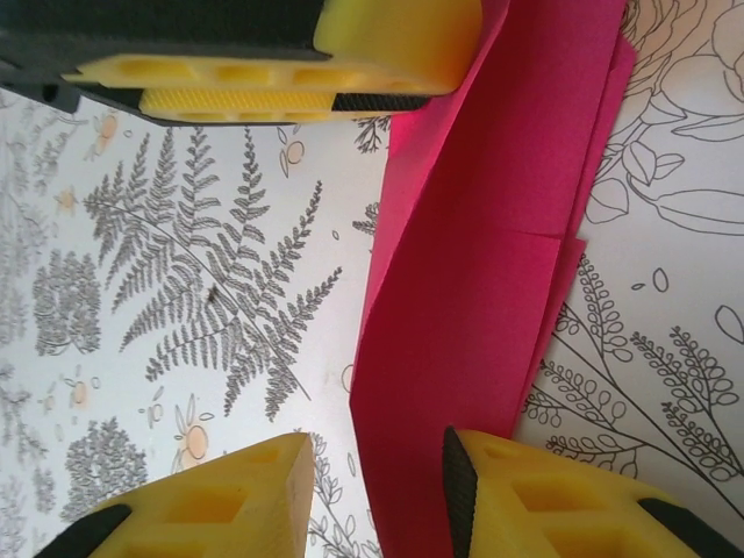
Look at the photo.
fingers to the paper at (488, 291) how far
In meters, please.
approx. 0.040m

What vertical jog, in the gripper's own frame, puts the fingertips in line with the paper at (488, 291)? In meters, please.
up 0.028m

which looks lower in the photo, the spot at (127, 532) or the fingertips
the spot at (127, 532)

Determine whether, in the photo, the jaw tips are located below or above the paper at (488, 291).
below

